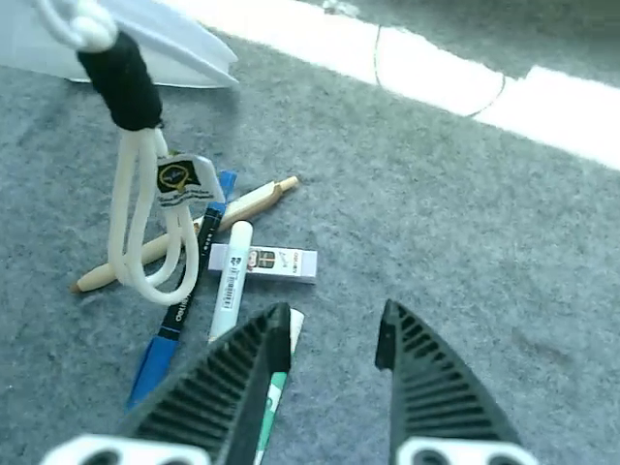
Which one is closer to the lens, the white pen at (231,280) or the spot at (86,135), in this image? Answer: The white pen at (231,280)
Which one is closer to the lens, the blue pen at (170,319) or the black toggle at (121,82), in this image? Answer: The black toggle
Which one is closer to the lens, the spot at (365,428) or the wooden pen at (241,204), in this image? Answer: The spot at (365,428)
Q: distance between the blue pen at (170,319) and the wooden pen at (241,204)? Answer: 7.6 cm
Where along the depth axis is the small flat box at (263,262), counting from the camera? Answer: 24.3 cm
